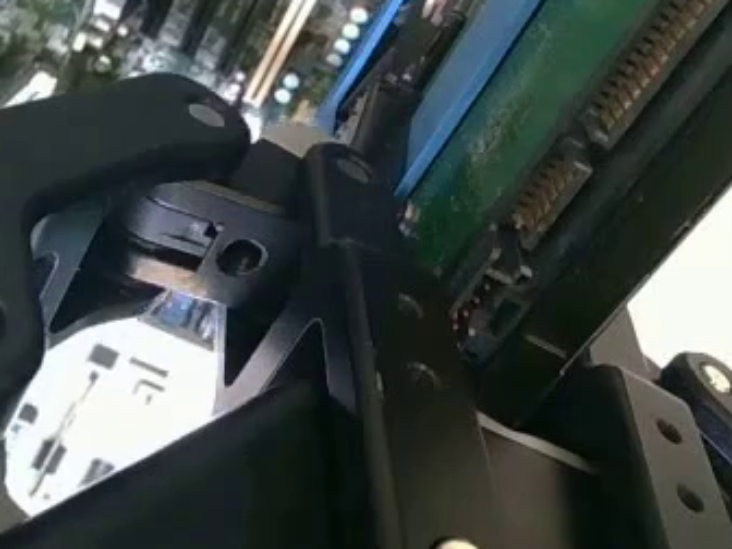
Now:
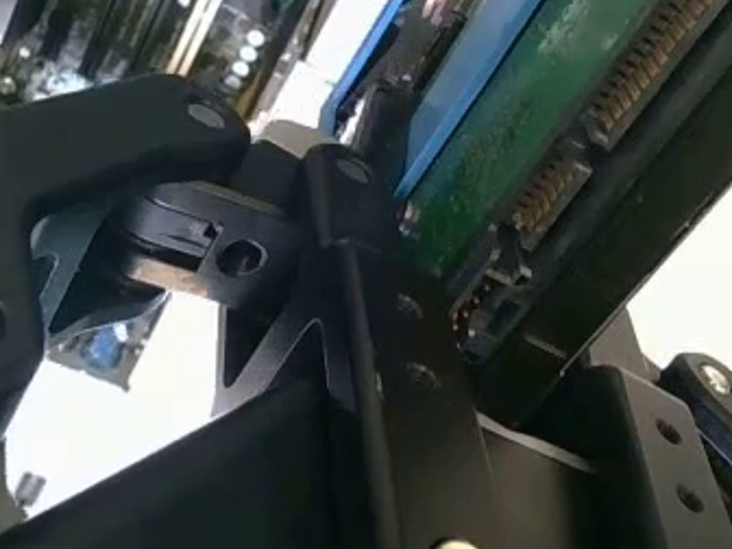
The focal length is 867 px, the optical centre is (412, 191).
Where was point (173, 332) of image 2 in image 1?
hidden
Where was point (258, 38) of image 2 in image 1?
[361, 15]
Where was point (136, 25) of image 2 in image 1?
[237, 1]
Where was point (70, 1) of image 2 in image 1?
out of view
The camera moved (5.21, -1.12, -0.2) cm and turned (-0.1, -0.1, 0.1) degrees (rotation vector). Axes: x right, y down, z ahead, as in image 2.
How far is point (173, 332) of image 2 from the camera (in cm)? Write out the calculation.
Match in image 1: hidden, so can't triangulate
Depth ≈ 34.5 cm
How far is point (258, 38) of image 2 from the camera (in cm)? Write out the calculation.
Match in image 1: (361, 15)
Lens distortion: small
Without the rotation = (361, 15) rotated by (0.1, 0.1, -0.1) degrees = (362, 14)
Parallax in x = 362 - 258 = 104 px
Pixels from centre = 362 - 412 = -50 px
Depth = (focal length * move right - pixels from centre * move ahead) / parallax = (867 * 5.21 - (-50) * (-0.2)) / 104 = (4517.07 - 10) / 104 = 4507.07 / 104 = 43.3 cm
